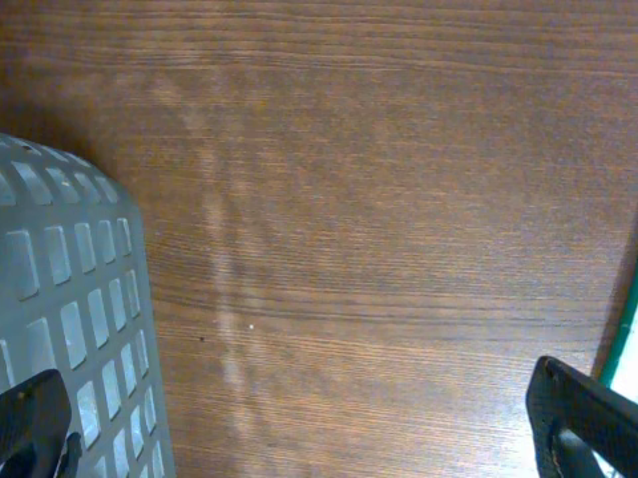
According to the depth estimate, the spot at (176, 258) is 29.6 centimeters from the camera.
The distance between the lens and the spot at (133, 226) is 27.6 centimeters.
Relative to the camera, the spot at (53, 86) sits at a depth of 28.6 centimeters.
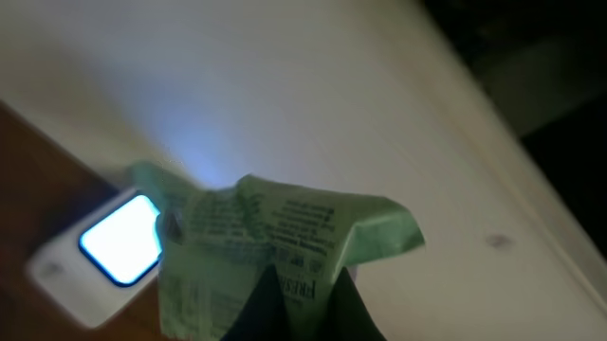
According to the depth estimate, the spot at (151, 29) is 28.9 centimeters from the camera.
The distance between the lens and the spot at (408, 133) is 29.9 centimeters.
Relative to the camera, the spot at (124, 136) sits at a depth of 36.4 centimeters.
